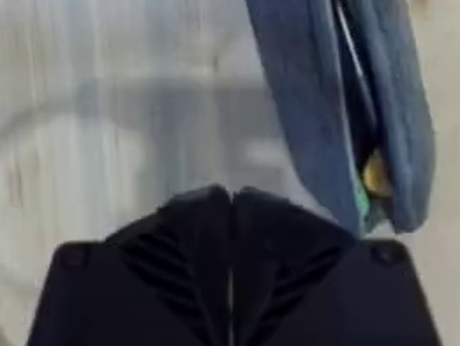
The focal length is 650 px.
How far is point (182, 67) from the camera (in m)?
0.388
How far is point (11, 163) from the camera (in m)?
0.391
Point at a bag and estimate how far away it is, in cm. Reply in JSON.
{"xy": [333, 48], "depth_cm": 30.3}
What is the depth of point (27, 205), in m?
0.397
